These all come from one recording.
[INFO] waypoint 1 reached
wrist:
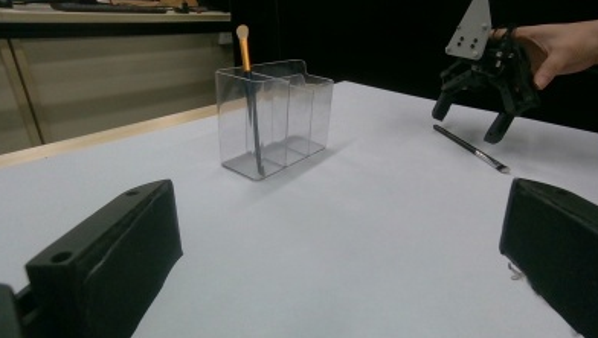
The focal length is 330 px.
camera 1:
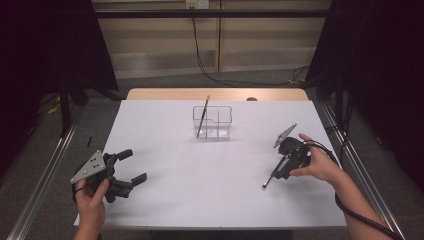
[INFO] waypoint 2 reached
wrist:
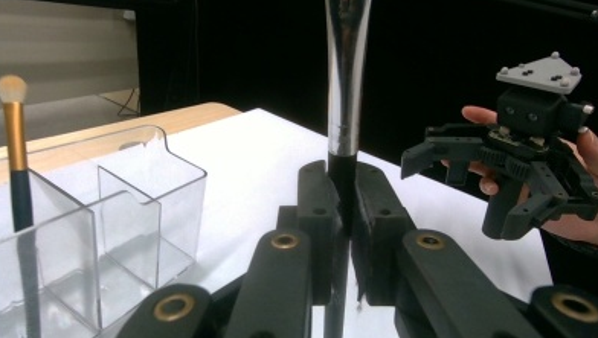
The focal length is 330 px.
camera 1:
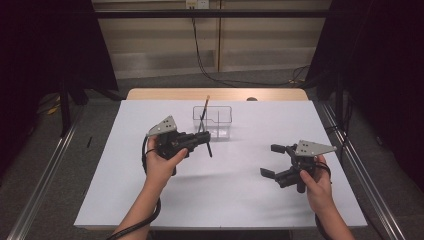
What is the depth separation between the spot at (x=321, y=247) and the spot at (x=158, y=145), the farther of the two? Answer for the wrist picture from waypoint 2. about 17.0 centimeters
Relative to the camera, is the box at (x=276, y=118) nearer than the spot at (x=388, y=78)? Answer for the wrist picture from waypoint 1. yes
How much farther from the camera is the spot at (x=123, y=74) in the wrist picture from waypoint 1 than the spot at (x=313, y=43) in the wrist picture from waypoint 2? 34.6 centimeters
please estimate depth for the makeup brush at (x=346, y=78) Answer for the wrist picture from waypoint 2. about 7.7 centimeters
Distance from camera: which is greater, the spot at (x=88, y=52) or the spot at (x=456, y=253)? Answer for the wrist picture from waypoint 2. the spot at (x=88, y=52)
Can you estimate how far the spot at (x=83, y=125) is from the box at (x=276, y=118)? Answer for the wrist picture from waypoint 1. about 143.6 centimeters
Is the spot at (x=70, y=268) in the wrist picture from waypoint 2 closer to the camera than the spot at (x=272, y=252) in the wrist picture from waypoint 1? yes
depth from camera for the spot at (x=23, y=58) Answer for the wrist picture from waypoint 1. about 119.1 centimeters
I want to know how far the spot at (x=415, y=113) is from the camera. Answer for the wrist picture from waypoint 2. about 105.1 centimeters
